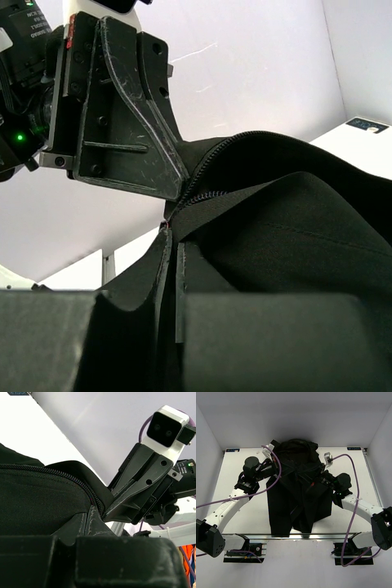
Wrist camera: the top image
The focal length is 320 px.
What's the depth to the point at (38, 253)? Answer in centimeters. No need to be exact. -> Around 79 centimeters
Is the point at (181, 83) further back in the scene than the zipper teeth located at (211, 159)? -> Yes
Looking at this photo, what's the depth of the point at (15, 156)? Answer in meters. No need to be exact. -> Around 0.28 meters
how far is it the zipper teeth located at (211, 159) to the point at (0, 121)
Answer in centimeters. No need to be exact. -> Around 21 centimeters
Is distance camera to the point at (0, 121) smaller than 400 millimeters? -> Yes
